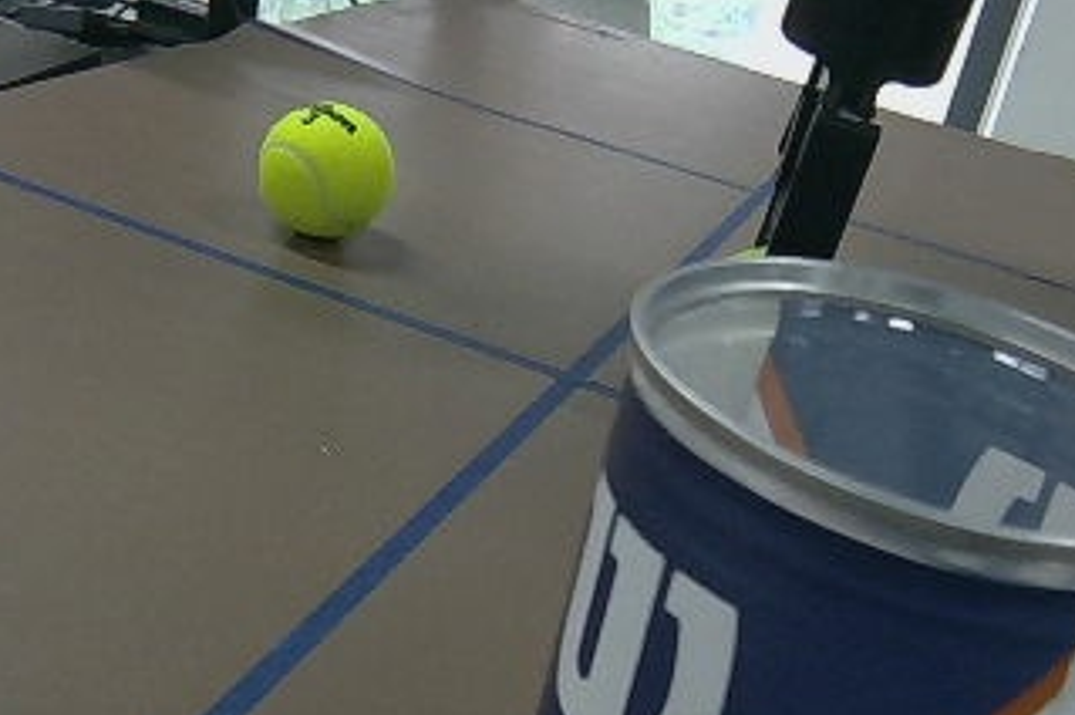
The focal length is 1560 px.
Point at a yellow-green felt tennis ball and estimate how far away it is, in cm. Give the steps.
Location: (321, 160)
Opposite edges: (261, 170), (392, 170)
Span in pixels = 392 - 261 = 131 px
Real span: about 6.5 cm
Depth = focal length * real span / span in pixels = 1560 * 6.5 / 131 = 77.4 cm
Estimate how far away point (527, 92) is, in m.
1.156
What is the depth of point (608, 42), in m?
1.375
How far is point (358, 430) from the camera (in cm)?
62.1
